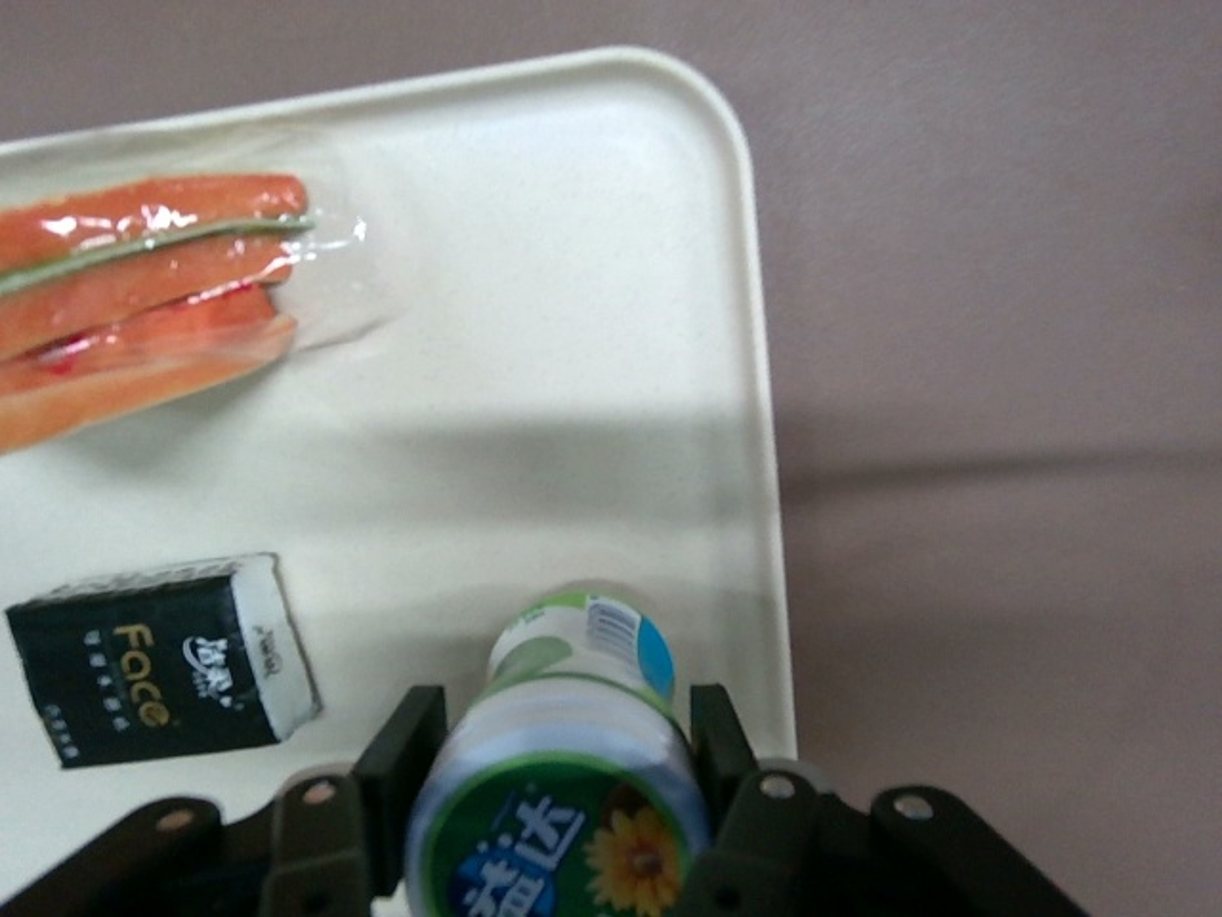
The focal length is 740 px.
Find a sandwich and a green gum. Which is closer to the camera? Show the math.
Sandwich: pixel (151, 287), depth ≈ 16.7 cm
Green gum: pixel (568, 738), depth ≈ 12.2 cm
Depths: 12.2 < 16.7
Closer to the camera: green gum
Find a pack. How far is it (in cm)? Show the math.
Position in the image: (163, 660)
Edges: (146, 576), (180, 755)
Size in pixels = √((180 - 146)² + (755 - 576)²) = 182 px
Actual size ≈ 5.3 cm
Distance = focal length × actual size / size in pixels = 740 × 5.3 / 182 = 21.5 cm
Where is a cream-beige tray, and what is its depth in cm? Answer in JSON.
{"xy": [571, 287], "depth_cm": 20.4}
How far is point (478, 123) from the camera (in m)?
0.197
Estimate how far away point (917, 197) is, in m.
0.195
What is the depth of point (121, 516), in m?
0.229
